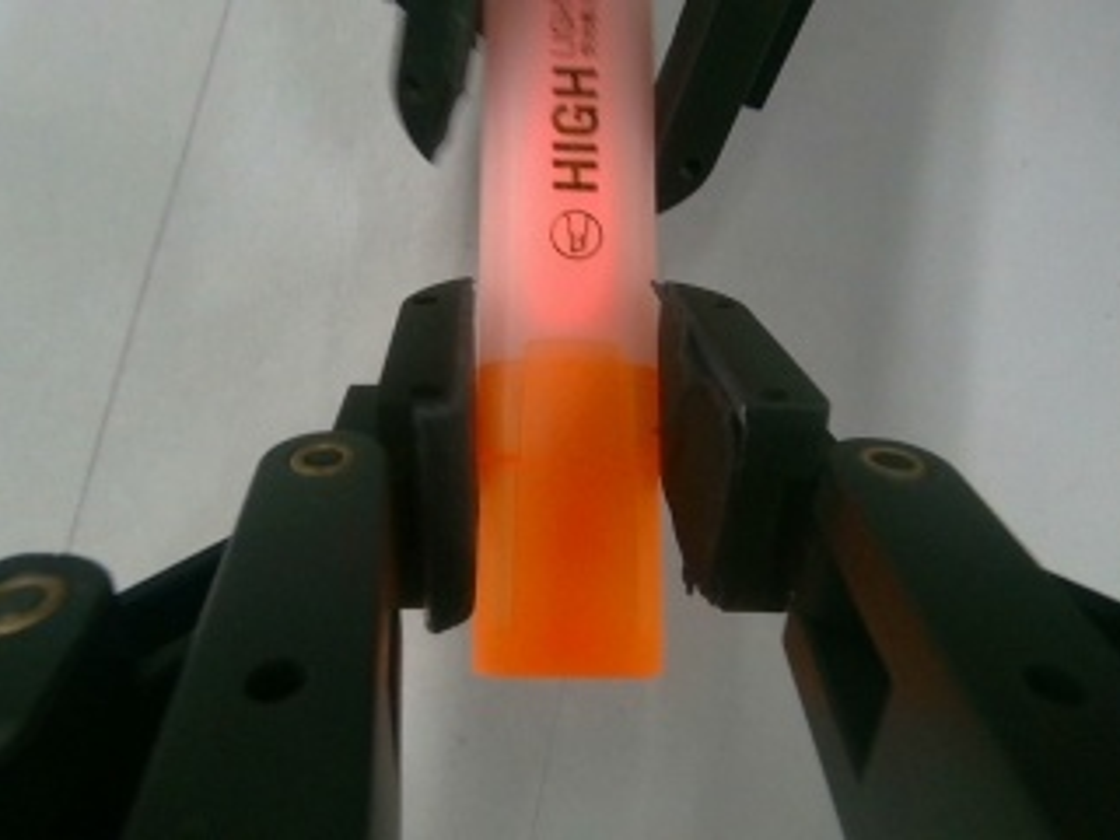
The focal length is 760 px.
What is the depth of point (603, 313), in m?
0.089
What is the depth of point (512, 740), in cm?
13.7
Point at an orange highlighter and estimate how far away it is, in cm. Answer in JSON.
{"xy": [568, 617], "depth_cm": 8.8}
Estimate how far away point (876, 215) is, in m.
0.155
